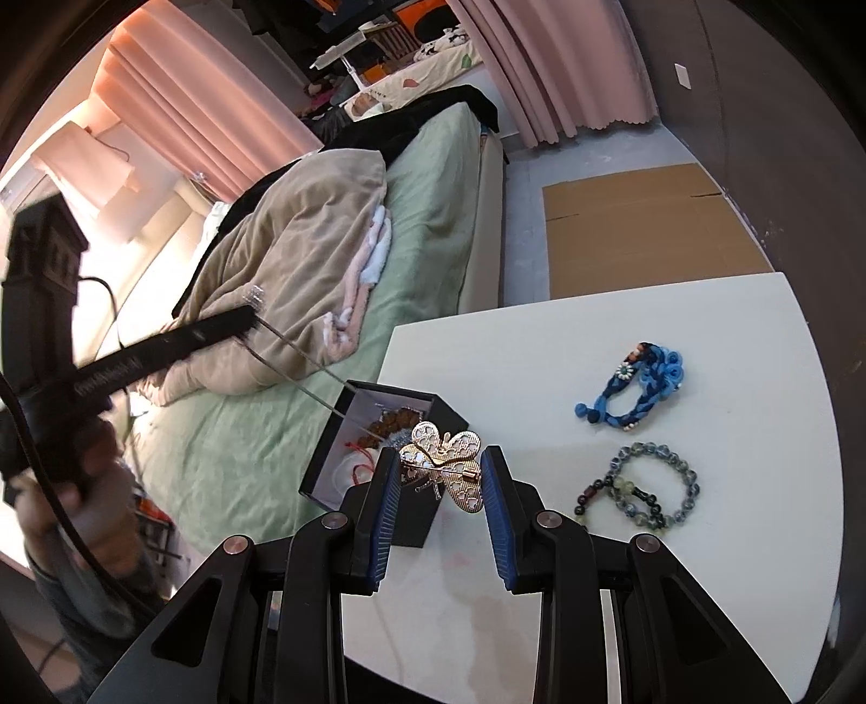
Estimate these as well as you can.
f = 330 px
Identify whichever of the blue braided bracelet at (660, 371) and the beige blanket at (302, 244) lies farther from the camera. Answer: The beige blanket, I'd say.
